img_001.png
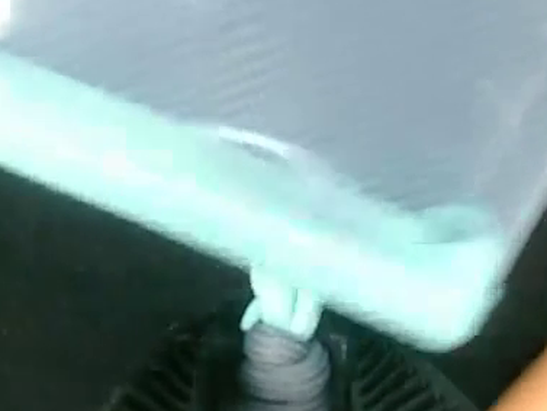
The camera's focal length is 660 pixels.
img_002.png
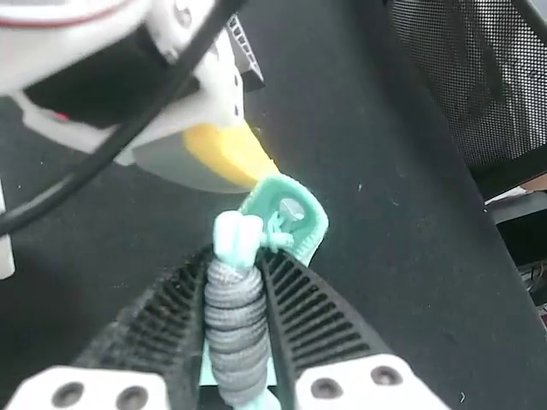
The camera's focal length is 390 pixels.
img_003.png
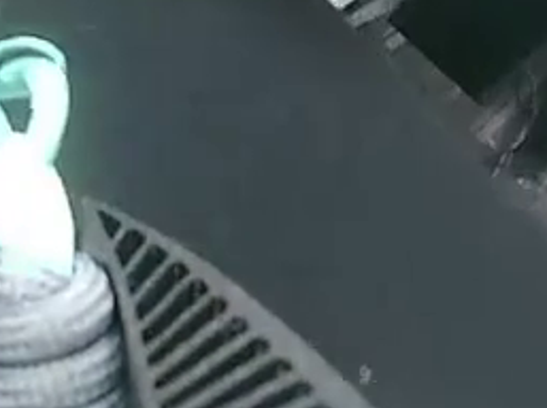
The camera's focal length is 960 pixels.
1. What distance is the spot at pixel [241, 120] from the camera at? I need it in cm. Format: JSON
{"value_cm": 44.3}
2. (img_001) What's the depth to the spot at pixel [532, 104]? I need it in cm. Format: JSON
{"value_cm": 11.0}
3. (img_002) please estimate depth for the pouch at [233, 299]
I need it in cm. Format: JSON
{"value_cm": 10.6}
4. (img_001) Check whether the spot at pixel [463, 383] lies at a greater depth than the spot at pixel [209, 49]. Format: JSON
{"value": true}
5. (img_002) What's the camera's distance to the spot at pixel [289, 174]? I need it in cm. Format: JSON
{"value_cm": 32.8}
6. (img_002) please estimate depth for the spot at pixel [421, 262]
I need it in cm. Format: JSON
{"value_cm": 35.8}
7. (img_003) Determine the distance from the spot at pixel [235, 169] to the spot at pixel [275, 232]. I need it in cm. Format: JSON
{"value_cm": 3.3}
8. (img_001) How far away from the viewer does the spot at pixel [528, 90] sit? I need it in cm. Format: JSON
{"value_cm": 10.9}
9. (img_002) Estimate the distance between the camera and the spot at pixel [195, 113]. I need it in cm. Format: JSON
{"value_cm": 10.9}
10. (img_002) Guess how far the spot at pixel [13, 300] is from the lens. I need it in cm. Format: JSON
{"value_cm": 22.3}
